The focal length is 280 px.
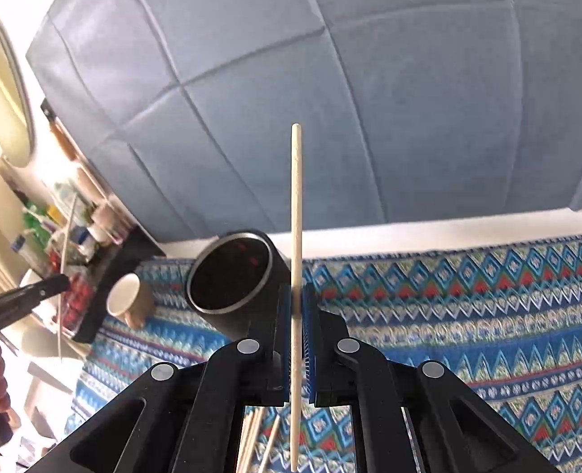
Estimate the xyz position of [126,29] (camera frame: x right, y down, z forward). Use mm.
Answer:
(-233, -287, 254)

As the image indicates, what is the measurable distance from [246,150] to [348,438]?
1.296 ft

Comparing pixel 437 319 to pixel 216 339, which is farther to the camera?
pixel 216 339

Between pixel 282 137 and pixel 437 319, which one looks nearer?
pixel 437 319

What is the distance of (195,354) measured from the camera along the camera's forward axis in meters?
0.396

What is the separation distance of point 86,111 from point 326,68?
1.485ft

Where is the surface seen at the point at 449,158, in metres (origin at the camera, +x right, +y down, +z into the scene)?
(0.201, -0.097, 0.300)

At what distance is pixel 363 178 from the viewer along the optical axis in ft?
1.200

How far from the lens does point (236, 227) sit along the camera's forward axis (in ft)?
1.740

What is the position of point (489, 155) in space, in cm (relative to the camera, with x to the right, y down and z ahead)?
(25.2, -9.9, 27.4)

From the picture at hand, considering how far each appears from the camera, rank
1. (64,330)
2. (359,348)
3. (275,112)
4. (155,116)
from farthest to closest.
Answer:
(64,330)
(155,116)
(275,112)
(359,348)

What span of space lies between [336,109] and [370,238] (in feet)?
0.693

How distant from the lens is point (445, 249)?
1.174ft

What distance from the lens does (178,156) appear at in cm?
42.1

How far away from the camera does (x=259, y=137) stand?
1.175ft

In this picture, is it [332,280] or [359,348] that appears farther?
[332,280]

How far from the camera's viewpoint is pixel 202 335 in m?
0.418

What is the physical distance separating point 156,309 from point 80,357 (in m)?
0.280

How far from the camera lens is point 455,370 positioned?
24.7cm

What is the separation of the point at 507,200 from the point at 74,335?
84.4 centimetres

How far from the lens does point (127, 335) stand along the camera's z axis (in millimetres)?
475

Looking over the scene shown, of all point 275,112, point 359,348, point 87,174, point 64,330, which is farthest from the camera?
point 87,174

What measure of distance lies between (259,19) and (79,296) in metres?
0.634
